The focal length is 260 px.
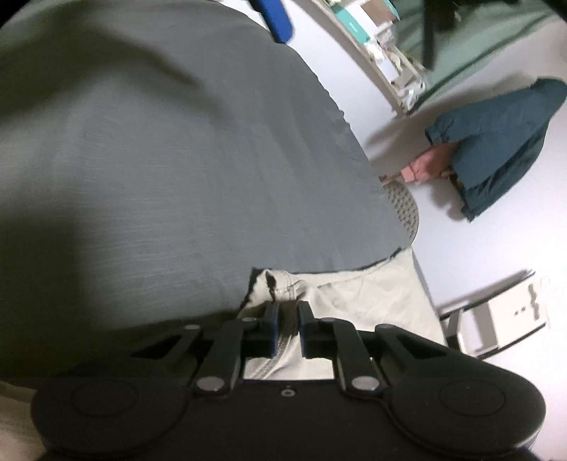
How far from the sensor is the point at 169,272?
113 mm

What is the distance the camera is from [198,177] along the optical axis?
15.0 cm

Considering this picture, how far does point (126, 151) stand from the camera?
11.5 cm

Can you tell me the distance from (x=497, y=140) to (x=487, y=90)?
44.8 cm

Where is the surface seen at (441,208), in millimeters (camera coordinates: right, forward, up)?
(868, 1300, 202)

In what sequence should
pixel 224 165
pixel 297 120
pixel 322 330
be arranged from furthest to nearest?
pixel 297 120, pixel 224 165, pixel 322 330

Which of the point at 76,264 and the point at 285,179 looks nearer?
the point at 76,264

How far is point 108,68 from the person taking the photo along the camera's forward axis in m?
0.117

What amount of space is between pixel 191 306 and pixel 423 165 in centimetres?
124.2

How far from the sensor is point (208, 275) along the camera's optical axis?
12.9 cm

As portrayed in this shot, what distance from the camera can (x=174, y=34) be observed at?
0.619 feet

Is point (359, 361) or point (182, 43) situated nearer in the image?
point (359, 361)

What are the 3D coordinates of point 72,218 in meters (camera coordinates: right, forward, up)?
(-0.092, 0.083, 0.011)

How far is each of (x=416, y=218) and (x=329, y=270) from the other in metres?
1.368

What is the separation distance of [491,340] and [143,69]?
171.1 centimetres

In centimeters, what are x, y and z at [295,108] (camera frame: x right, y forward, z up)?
(0.9, 33.1, 18.8)

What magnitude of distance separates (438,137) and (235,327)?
1.082 meters

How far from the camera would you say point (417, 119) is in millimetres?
1116

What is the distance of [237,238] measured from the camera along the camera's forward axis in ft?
0.506

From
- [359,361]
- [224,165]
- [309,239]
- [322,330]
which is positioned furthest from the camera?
[309,239]

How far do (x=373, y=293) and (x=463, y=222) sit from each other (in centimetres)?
131.8

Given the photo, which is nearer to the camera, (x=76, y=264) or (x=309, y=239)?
(x=76, y=264)

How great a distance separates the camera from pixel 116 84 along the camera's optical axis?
120 mm
